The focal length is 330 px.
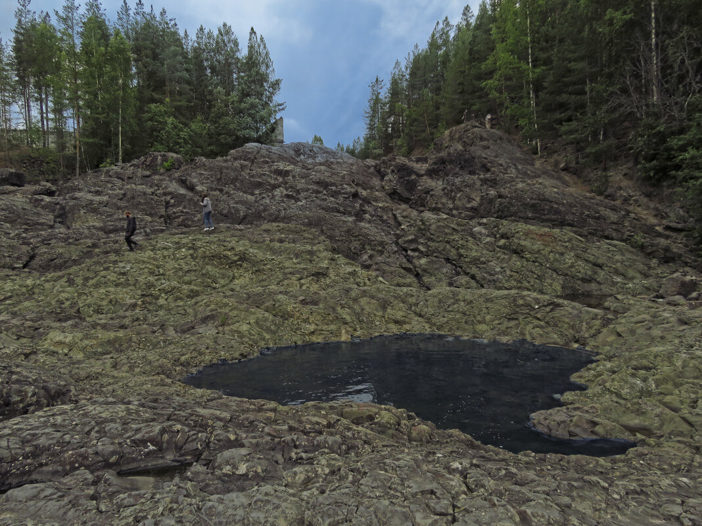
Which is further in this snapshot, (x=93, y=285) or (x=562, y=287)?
(x=562, y=287)

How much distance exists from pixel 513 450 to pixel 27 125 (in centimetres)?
7760

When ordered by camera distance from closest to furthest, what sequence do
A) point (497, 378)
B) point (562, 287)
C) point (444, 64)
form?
point (497, 378), point (562, 287), point (444, 64)

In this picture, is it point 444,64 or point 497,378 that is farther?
point 444,64

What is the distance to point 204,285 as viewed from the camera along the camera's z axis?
2358cm

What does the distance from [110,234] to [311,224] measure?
55.8 ft

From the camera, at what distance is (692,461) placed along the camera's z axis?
737 centimetres

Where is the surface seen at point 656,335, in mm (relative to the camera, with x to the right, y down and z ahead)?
(14275, 3404, 15602)

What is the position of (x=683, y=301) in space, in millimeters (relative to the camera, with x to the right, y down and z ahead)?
(19608, 2250, 19734)

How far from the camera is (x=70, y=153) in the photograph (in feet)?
137

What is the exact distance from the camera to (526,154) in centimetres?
4262

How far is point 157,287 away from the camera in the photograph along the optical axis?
22031 mm

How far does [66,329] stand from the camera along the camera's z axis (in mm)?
16406

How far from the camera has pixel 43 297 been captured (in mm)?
19406

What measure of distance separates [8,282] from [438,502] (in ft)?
88.9

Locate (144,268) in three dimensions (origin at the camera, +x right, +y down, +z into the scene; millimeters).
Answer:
(-14411, 412, 23312)

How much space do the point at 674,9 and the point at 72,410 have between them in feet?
163

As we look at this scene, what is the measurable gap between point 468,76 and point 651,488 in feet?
212

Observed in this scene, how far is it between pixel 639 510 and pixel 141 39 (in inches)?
3104

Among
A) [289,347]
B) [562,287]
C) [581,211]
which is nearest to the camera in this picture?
[289,347]

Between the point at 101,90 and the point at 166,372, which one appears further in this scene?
the point at 101,90

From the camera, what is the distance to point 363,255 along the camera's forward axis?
31.1 metres

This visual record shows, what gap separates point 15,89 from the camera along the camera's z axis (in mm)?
54031
